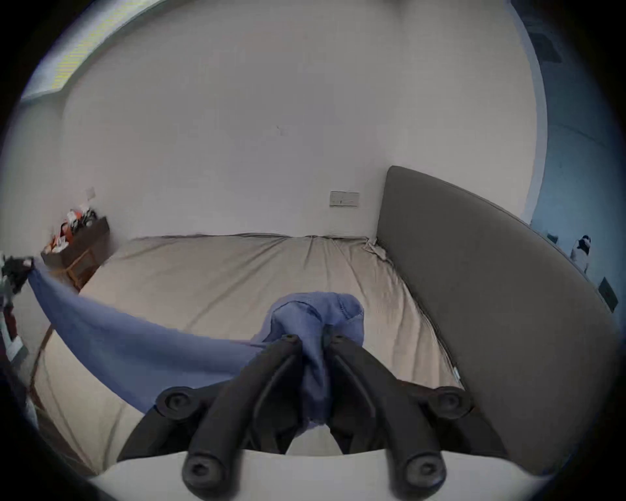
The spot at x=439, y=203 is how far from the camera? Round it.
approx. 23 inches
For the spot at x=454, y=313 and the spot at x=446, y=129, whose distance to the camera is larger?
the spot at x=446, y=129
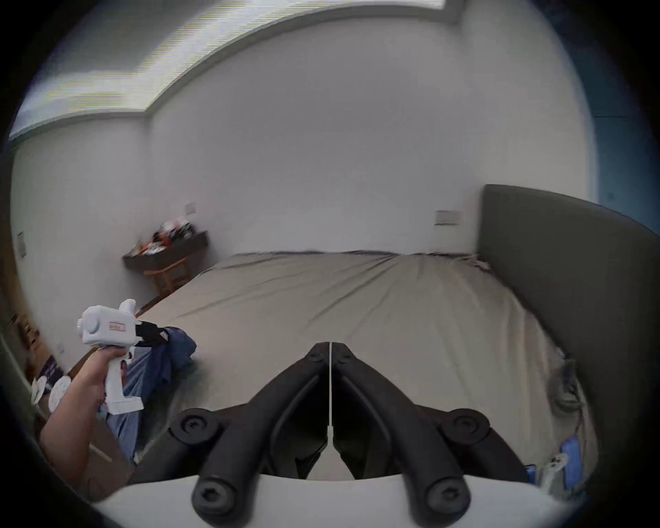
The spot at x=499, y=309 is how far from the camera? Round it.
approx. 24 inches
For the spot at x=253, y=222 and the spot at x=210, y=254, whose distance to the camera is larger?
the spot at x=210, y=254
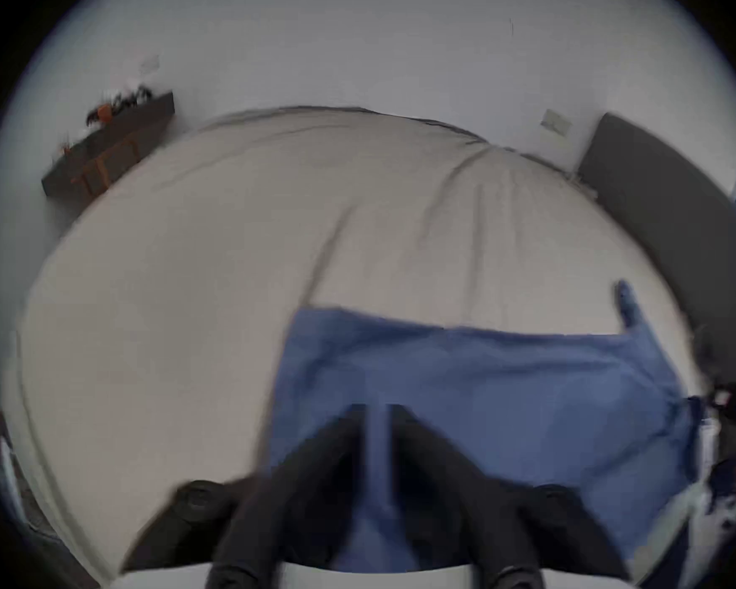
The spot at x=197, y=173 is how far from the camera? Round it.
approx. 16 inches
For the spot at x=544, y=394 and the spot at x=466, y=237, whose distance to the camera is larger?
the spot at x=466, y=237
